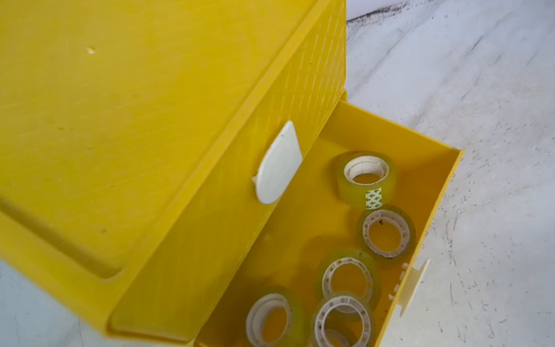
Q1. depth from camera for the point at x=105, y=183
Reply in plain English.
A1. About 152 mm.

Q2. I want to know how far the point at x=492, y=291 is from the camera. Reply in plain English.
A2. 290 mm from the camera.

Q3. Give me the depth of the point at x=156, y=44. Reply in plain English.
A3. Around 188 mm.

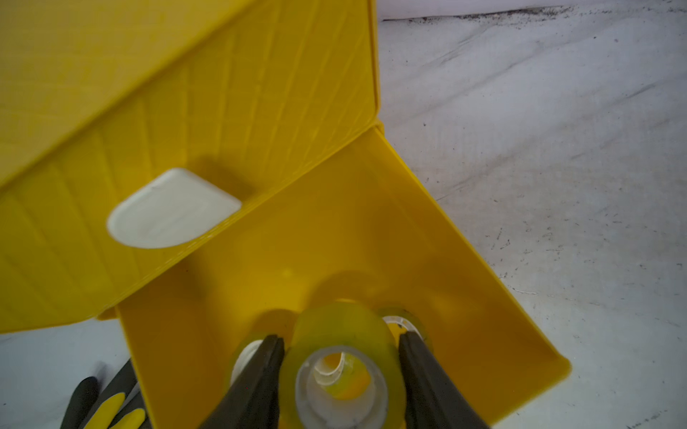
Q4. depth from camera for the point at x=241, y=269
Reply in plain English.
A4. About 194 mm.

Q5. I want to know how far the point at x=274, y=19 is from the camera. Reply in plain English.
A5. 63 mm from the camera.

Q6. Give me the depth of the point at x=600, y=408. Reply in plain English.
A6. Around 190 mm.

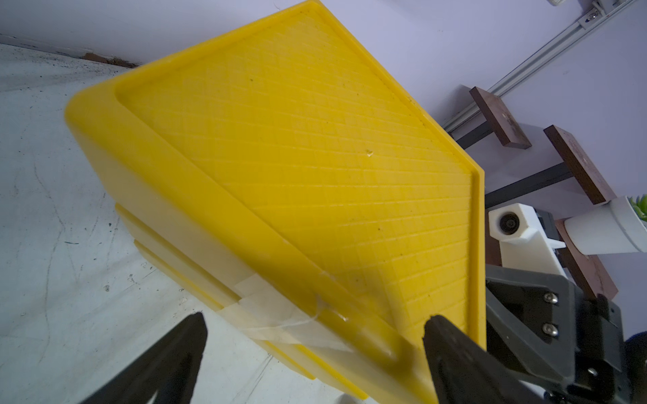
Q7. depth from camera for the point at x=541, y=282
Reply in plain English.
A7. About 168 mm.

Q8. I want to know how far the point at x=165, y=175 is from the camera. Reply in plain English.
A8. 77 mm from the camera.

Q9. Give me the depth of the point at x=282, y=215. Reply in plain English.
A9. Around 97 mm.

